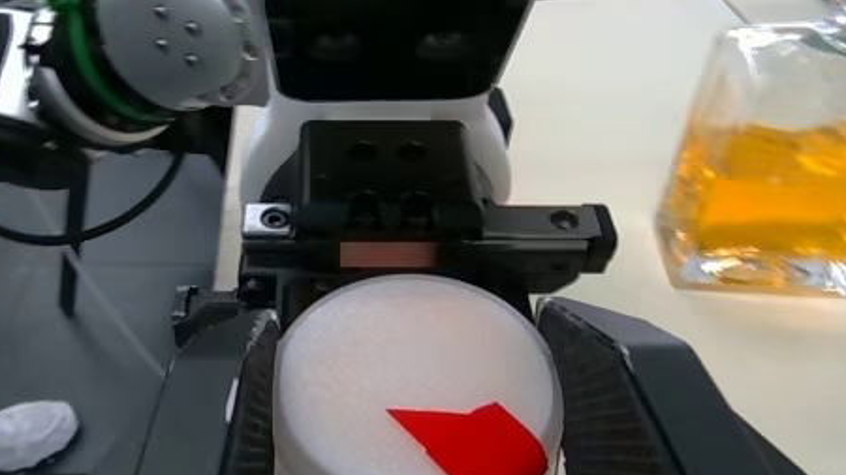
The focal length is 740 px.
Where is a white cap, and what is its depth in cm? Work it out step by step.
Position in the image: (418, 398)
Endpoints: (275, 434), (559, 434)
Apparent span = 559 - 275 = 284 px
Real span ≈ 3.4 cm
Depth = focal length × real span / apparent span = 740 × 3.4 / 284 = 8.9 cm
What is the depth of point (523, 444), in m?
0.09
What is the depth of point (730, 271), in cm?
35.5
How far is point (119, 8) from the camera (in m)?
0.24
